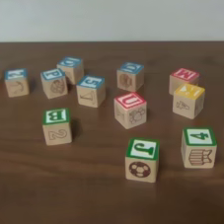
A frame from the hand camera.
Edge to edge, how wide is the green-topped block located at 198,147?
roughly 3.4cm
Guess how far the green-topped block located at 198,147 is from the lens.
roughly 31.7cm
